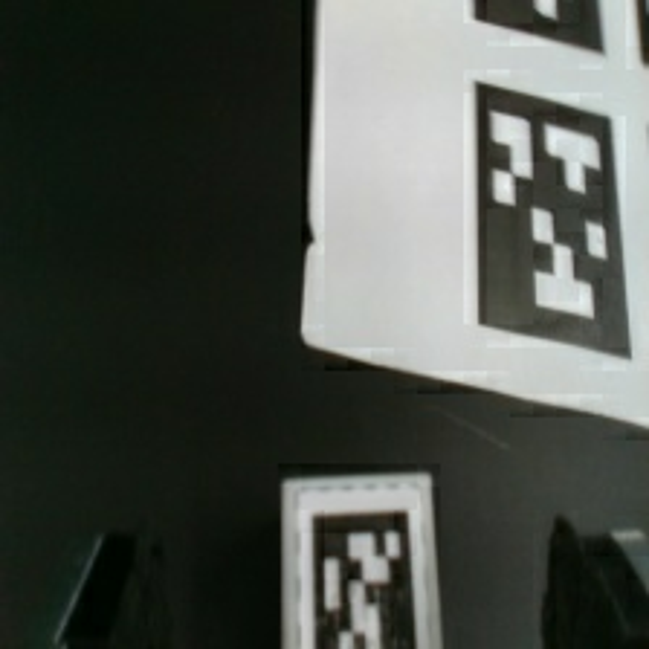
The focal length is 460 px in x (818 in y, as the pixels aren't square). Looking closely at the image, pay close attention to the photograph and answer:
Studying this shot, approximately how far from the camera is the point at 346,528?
0.301 ft

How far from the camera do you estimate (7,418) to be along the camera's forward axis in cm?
11.7

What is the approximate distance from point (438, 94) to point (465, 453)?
6.6 centimetres

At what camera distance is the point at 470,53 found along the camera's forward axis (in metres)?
0.154

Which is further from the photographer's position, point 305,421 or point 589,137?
point 589,137

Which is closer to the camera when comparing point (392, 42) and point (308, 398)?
point (308, 398)

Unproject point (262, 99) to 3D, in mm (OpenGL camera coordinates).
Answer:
(-21, 38, -142)

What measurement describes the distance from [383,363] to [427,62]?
0.061 metres

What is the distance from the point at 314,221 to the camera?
0.136 meters

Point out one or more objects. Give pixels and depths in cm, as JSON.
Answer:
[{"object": "marker board", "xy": [493, 204], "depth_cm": 14.4}]

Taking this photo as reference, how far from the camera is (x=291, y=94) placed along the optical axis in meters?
0.144

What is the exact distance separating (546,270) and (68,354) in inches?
5.42

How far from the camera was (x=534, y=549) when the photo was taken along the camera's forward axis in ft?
0.410

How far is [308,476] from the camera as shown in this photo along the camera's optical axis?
0.122 m

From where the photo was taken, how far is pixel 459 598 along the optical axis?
0.120 metres

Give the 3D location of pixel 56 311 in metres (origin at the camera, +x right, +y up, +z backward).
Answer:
(-0.073, 0.001, -0.123)
